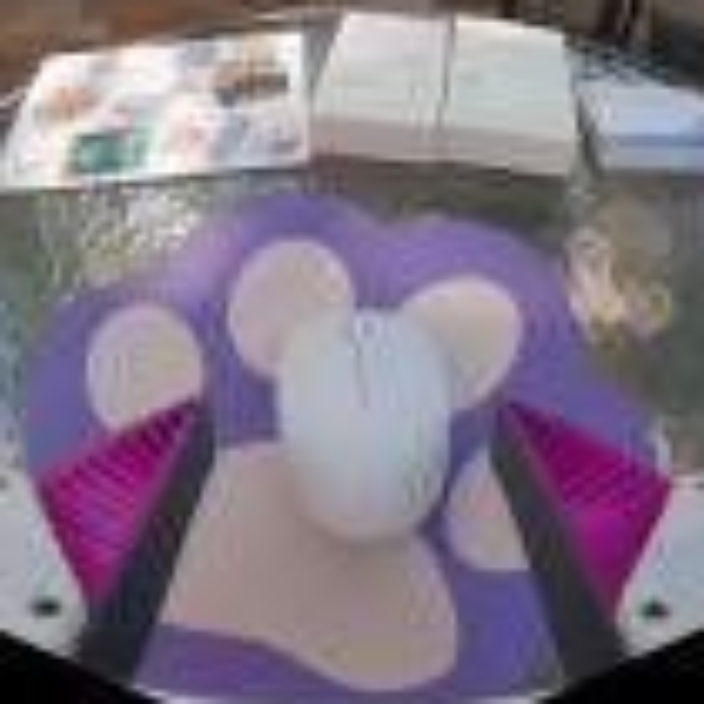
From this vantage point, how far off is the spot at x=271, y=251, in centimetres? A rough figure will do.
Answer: 28
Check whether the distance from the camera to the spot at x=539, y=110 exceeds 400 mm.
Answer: No.
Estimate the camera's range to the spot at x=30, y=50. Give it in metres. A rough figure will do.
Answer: 1.24
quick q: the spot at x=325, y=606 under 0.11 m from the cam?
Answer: No.
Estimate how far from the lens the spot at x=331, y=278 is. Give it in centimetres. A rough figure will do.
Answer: 27
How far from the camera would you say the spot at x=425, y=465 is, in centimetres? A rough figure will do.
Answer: 19
